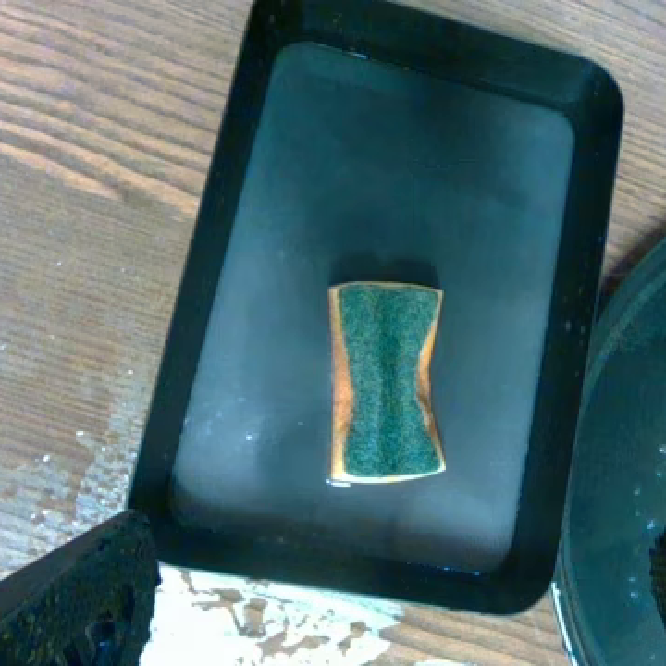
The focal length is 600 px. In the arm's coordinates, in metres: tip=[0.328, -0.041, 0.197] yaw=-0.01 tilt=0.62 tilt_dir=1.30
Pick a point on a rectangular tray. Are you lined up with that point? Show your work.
Rectangular tray: pixel (235, 278)
Where the gripper would land, going straight down: (326, 462)
Offset right in the picture ≈ -0.046 m
Offset up in the picture ≈ 0.089 m
Picture right, in the arm's axes = (cos(yaw), sin(yaw)) = (cos(-0.01), sin(-0.01)) = (1.000, -0.010)
Picture up, in the arm's axes = (-sin(yaw), cos(yaw)) = (0.010, 1.000)
Move = offset right × picture right + offset up × picture up = -0.046 × (1.000, -0.010) + 0.089 × (0.010, 1.000) = (-0.045, 0.089) m
New position = tip + move = (0.328, -0.041) + (-0.045, 0.089) = (0.283, 0.048) m
Length of the move = √((-0.045)² + 0.089²) = 0.100 m
Lined up (within 0.02 m)? 0.100 ≥ 0.02, so no
